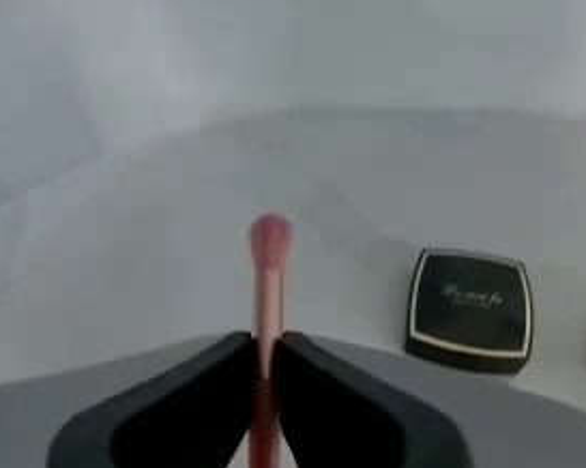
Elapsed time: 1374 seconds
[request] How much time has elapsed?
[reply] 1374 seconds
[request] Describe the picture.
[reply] A black gripper holds a pink makeup brush over a pale surface, with a black square compact lying to the right.
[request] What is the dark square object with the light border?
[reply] It looks like a cosmetic compact with lettering on its lid.
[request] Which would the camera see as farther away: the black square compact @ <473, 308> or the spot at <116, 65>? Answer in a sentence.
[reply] I think the spot at <116, 65>.
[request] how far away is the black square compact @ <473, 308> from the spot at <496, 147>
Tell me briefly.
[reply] About 0.220 m, straight-line.
